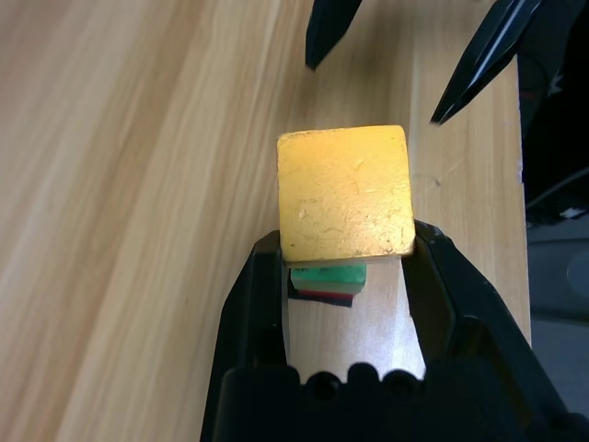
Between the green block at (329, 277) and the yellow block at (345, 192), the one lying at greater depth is the green block.
